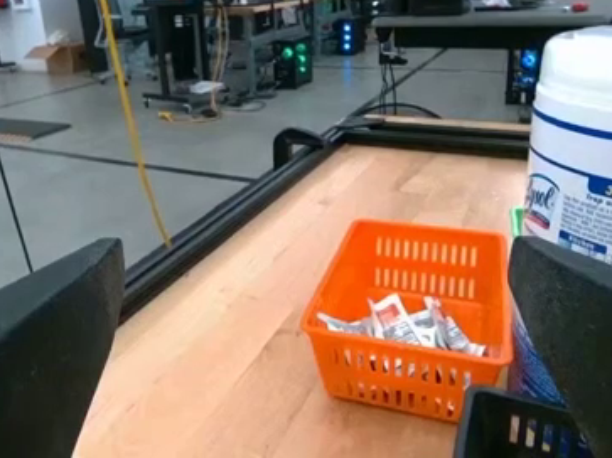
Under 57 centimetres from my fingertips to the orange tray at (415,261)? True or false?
true
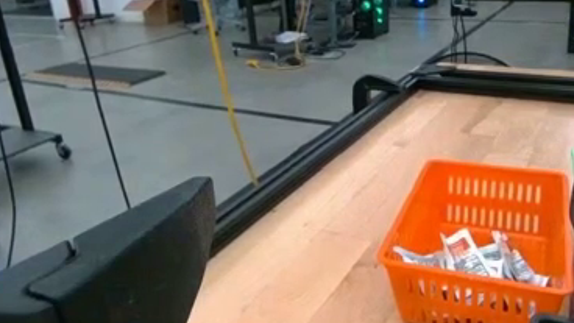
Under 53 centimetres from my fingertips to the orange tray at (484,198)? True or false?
true
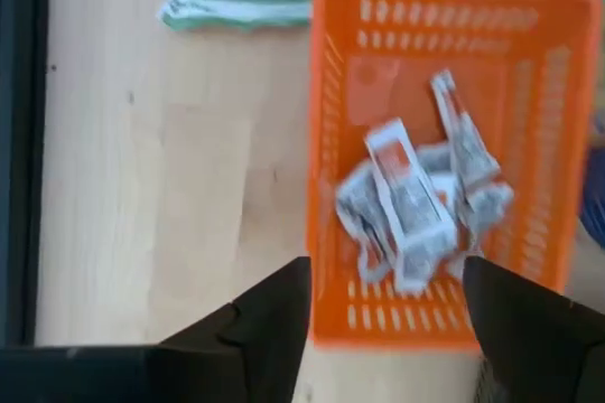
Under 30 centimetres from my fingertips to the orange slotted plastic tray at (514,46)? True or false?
true
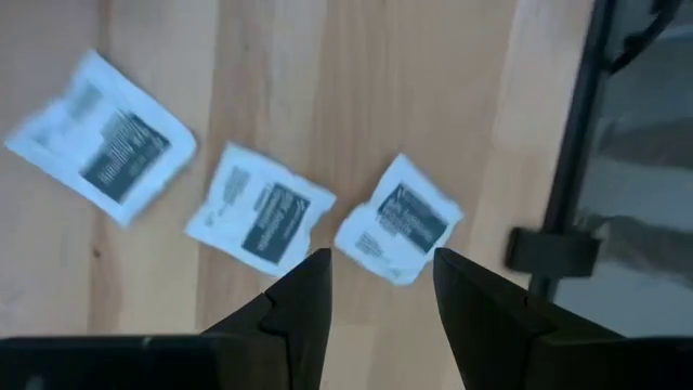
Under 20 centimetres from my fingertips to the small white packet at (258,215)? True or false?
true
